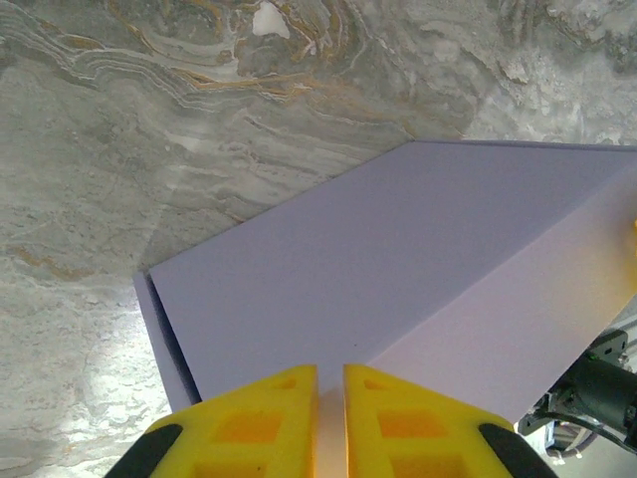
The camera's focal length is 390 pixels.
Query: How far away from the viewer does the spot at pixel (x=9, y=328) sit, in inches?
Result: around 7.2 in
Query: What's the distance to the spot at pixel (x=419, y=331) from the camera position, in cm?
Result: around 10.9 cm
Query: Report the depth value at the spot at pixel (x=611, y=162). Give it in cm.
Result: around 15.8 cm
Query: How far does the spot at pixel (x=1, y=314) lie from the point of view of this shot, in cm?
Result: around 18.0 cm
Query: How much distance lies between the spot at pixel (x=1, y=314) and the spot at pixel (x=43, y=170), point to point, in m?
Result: around 0.070 m
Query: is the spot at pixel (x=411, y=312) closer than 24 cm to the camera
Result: yes
